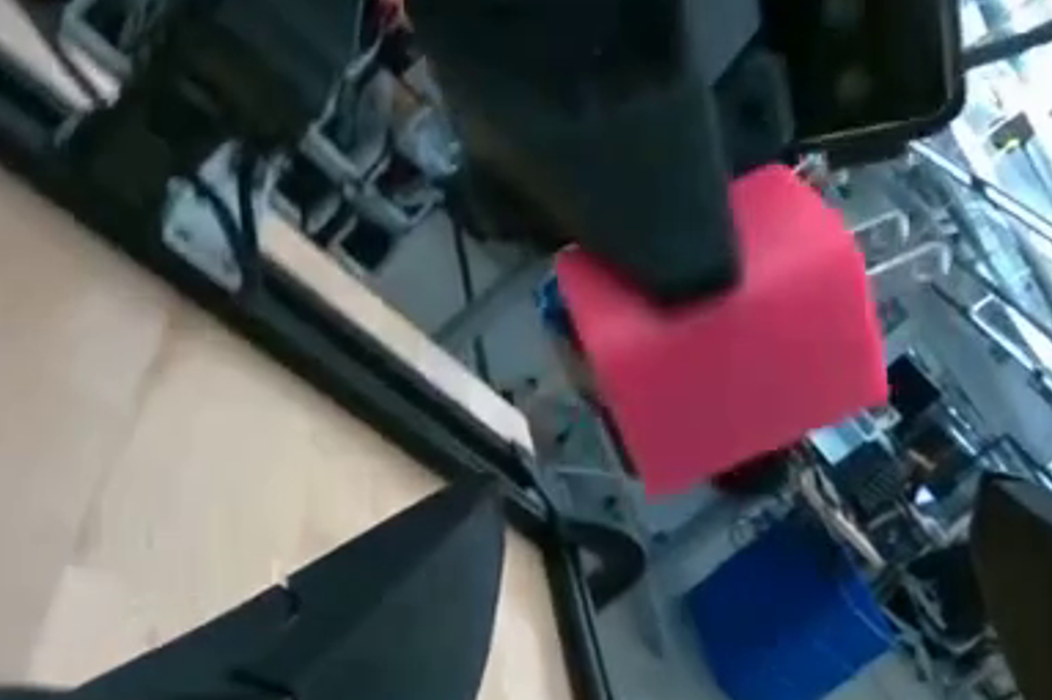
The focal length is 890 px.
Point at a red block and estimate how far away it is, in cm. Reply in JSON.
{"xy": [740, 369], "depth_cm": 12.0}
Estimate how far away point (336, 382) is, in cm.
54.2
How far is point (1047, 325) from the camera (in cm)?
515.7
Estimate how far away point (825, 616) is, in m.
3.158
